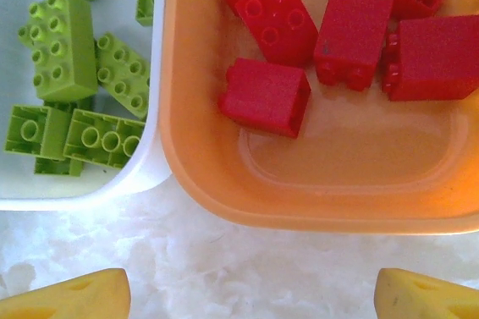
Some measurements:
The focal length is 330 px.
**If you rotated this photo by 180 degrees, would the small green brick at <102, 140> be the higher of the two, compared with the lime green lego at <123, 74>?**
Yes

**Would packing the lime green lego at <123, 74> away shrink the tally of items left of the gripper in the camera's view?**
Yes

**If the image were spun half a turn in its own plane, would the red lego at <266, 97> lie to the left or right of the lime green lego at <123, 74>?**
Left

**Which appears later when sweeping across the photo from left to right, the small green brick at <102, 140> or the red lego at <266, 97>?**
The red lego

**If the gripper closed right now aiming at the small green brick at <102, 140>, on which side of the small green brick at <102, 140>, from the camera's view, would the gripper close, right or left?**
Right

